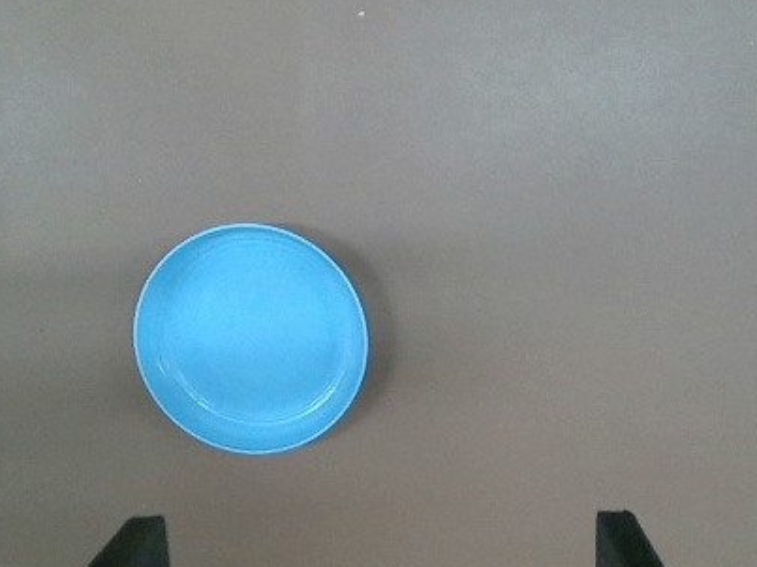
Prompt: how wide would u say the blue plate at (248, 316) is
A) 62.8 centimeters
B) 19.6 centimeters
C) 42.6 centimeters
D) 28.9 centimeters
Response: B) 19.6 centimeters

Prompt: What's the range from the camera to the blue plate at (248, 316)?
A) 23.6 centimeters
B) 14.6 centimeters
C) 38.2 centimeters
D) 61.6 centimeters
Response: D) 61.6 centimeters

